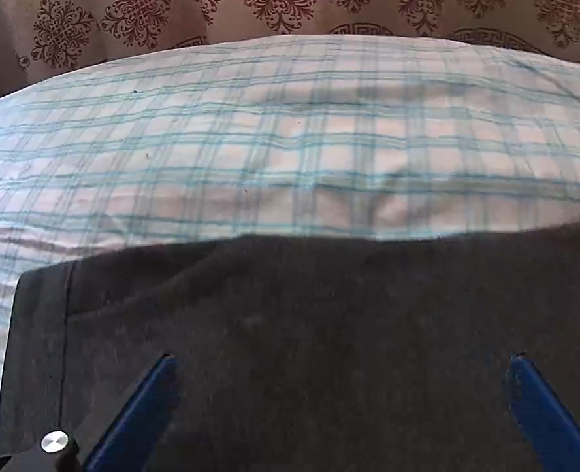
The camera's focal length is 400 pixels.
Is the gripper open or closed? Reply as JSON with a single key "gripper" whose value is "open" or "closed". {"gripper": "open"}
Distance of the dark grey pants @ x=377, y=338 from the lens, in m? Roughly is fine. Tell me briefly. Close to 0.16 m.
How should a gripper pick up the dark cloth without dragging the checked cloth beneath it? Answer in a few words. pinch only the dark layer, lift gently
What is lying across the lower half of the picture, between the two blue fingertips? a dark grey piece of fabric
